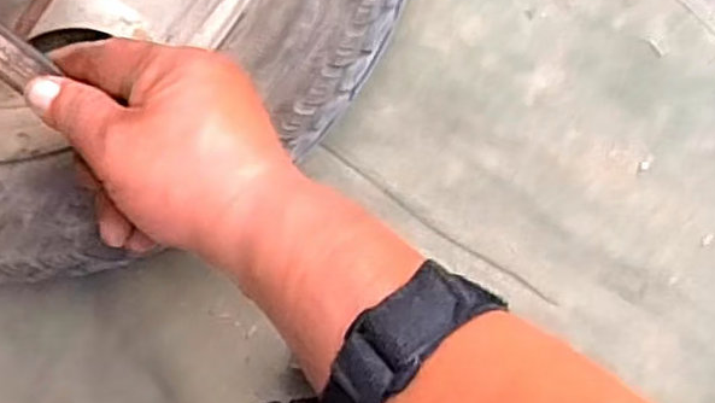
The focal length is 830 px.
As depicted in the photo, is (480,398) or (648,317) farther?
(648,317)

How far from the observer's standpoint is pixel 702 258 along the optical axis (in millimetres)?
466

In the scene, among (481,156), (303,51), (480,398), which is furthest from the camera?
(481,156)

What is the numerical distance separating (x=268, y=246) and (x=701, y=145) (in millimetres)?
280

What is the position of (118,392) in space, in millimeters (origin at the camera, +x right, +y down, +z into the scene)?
(-137, 109, 482)

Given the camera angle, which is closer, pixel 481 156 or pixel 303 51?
pixel 303 51

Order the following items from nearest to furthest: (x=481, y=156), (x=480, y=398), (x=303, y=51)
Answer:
(x=480, y=398), (x=303, y=51), (x=481, y=156)

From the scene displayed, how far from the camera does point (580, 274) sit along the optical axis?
0.473 m

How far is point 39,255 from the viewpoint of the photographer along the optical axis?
411 millimetres

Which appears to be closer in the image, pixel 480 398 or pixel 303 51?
pixel 480 398

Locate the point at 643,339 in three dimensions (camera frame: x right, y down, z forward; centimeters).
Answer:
(16.2, 7.8, 47.3)

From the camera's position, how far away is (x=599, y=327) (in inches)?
18.74

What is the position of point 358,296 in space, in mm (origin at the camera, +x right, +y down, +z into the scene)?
(0, 30, 271)

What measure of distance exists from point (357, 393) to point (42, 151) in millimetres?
229

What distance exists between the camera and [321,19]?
1.262 ft

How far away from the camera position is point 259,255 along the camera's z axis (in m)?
0.298

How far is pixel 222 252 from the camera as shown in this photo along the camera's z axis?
311 millimetres

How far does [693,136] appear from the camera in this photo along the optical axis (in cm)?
45.8

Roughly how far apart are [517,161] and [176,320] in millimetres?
213

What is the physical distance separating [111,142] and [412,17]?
19.8 centimetres

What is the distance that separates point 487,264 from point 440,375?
0.757 feet

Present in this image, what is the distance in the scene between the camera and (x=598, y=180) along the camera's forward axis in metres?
0.462

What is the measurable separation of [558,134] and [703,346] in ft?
0.469
